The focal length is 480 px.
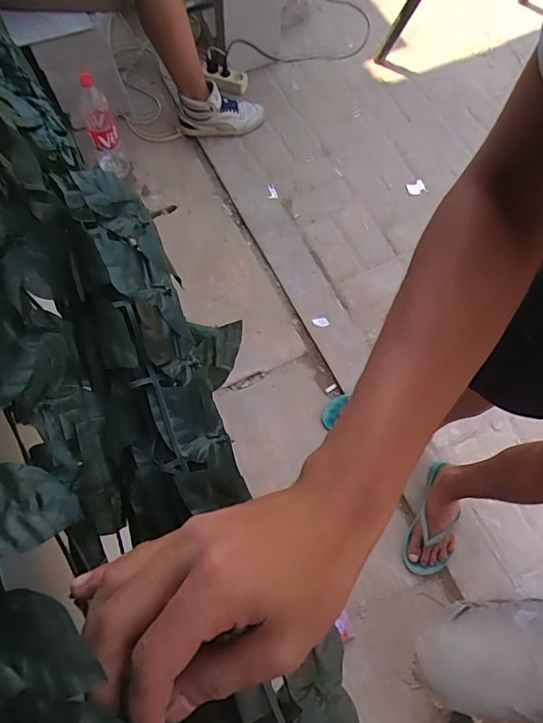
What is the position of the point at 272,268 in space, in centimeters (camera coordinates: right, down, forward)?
(0.3, -26.5, 135.0)

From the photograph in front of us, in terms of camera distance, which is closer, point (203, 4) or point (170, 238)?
point (170, 238)

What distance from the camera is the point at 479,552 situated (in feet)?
3.60

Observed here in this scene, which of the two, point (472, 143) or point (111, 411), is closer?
point (111, 411)

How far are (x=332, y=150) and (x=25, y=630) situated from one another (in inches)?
60.88

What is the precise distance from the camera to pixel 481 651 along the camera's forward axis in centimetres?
72.5

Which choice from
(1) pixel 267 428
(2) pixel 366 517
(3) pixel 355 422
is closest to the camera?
(2) pixel 366 517

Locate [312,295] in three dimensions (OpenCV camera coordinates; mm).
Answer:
(114, -182, 1311)

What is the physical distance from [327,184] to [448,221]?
1.23 m

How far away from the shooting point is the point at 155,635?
0.623 feet

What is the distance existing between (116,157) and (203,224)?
0.34 metres

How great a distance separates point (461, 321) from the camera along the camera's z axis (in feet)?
0.99

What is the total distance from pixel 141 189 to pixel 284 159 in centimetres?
45.5

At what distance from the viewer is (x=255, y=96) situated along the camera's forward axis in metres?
1.52

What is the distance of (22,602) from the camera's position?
209 millimetres

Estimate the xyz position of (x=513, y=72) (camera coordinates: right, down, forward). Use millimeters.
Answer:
(856, -1023, 1683)

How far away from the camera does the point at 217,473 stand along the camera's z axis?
31.2 cm

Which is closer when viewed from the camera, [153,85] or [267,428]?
[267,428]

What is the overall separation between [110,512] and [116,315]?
0.423 ft

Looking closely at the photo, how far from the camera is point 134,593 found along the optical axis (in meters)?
0.21

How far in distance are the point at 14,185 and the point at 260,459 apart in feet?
3.12

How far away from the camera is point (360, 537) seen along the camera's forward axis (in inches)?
9.14

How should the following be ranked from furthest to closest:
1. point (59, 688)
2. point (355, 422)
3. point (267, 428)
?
1. point (267, 428)
2. point (355, 422)
3. point (59, 688)
